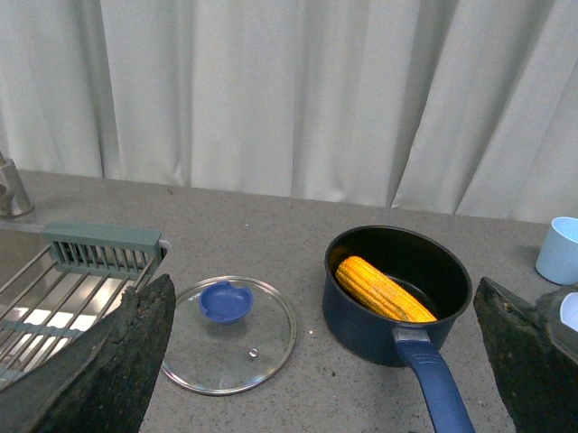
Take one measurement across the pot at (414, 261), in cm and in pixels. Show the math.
Actual size: about 13.2 cm
Edge pixels: (331, 330), (450, 328)
Size in the image = sqrt((450 - 331)^2 + (330 - 328)^2) = 119 px
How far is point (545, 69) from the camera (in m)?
0.532
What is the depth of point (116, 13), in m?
0.561
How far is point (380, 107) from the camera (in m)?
0.595
